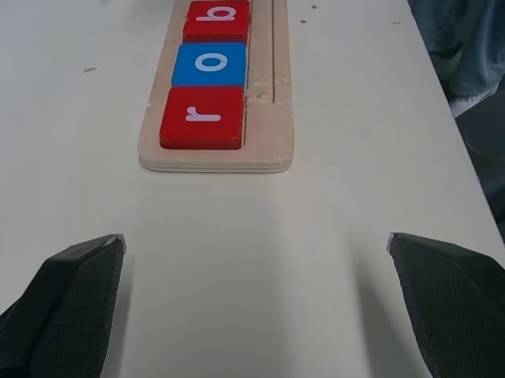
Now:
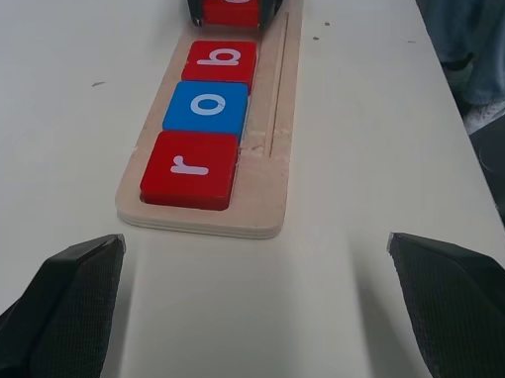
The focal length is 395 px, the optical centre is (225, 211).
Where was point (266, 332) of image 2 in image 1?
[281, 253]
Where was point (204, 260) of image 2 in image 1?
[221, 194]
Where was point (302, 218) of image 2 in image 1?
[310, 158]
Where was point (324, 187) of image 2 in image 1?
[328, 132]
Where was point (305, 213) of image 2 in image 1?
[312, 154]
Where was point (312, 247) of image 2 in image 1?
[320, 182]
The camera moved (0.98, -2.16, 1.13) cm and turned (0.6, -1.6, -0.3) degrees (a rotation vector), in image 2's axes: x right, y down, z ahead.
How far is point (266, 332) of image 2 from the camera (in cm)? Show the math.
Match in image 1: (281, 253)
Lens distortion: small
With the camera's turn undone = (281, 253) rotated by (-0.6, 1.6, 0.3) degrees = (292, 258)
Disparity in y = 258 - 332 = -74 px
Pixels from centre = 258 - 211 = 47 px
Depth = (focal length * move down - pixels from centre * move ahead) / disparity = (395 * (-2.16) - 47 * 1.13) / (-74) = (-853.2 - 53.11) / (-74) = -906.31 / (-74) = 12.2 cm
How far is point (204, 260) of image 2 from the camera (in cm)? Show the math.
Match in image 1: (221, 194)
Lens distortion: small
With the camera's turn undone = (221, 194) rotated by (-0.6, 1.6, 0.3) degrees = (232, 198)
Disparity in y = 198 - 260 = -62 px
Pixels from centre = 198 - 211 = -13 px
Depth = (focal length * move down - pixels from centre * move ahead) / disparity = (395 * (-2.16) - (-13) * 1.13) / (-62) = (-853.2 - (-14.69)) / (-62) = -838.51 / (-62) = 13.5 cm
